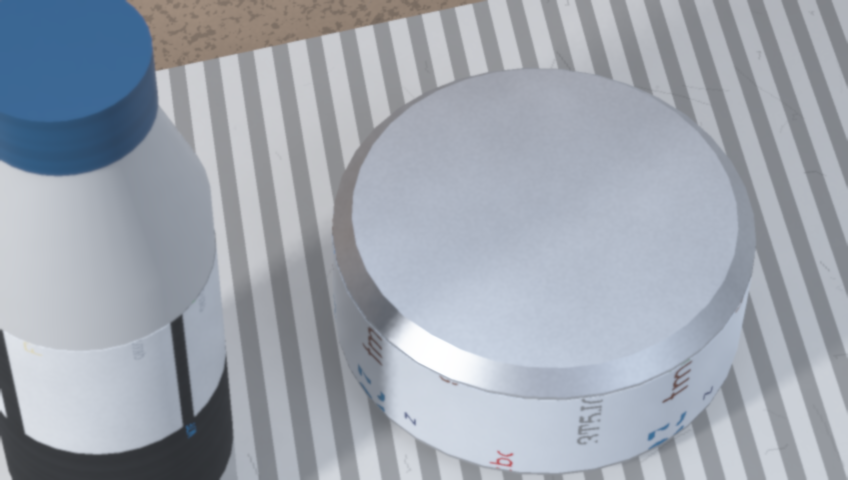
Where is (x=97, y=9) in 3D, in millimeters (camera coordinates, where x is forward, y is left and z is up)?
(375, 52, 37)

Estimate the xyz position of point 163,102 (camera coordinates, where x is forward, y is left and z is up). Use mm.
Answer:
(530, 59, 31)

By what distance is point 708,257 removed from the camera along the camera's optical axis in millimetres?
459

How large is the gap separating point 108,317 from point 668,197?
131 mm

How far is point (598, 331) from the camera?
447 millimetres

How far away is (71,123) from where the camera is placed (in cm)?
36.1

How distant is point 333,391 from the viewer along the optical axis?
1.577ft

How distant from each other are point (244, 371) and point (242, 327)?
0.01 metres

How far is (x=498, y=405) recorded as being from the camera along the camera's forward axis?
1.465 feet

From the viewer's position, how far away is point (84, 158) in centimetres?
36.8

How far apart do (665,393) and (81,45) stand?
0.473 feet

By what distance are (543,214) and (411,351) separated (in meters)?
0.04

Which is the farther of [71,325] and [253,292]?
[253,292]

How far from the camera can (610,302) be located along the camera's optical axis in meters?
0.45

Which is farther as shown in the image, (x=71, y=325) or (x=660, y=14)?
(x=660, y=14)

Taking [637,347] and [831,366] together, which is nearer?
[637,347]

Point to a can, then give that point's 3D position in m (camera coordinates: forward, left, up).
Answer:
(541, 269), at (0.457, -0.023, -0.006)

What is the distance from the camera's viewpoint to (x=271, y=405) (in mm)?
478
